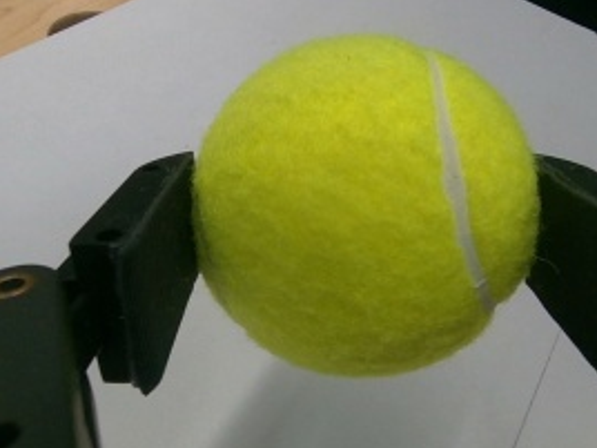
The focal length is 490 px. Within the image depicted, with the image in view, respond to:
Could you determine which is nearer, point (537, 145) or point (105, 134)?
point (105, 134)

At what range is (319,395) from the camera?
171 millimetres

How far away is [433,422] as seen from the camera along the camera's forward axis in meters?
0.169

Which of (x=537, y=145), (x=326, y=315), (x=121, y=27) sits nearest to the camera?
(x=326, y=315)

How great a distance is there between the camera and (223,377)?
0.562ft

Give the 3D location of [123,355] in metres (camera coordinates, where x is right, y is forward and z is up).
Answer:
(-0.029, 0.081, -0.022)

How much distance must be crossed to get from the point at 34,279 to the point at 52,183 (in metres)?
0.157

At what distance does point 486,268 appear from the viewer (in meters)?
0.084

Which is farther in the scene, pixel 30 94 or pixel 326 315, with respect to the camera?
pixel 30 94

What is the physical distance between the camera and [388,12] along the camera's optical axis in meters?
0.339

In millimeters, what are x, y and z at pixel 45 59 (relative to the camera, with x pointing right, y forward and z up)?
(-135, 267, 88)

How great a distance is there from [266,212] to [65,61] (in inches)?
9.24

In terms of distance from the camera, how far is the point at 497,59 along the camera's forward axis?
321mm

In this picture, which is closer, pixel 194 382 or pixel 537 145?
pixel 194 382

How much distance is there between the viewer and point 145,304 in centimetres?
8.1

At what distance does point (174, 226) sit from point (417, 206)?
0.152ft

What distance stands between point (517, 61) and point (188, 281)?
0.305m

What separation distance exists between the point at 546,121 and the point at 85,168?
0.258 metres

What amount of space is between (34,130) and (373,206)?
211 millimetres

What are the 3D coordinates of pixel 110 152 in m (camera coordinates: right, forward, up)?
(-0.087, 0.231, 0.033)

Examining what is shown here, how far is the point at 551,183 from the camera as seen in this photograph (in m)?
0.094

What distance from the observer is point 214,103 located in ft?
0.852

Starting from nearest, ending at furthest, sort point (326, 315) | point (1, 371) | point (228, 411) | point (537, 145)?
point (1, 371) < point (326, 315) < point (228, 411) < point (537, 145)
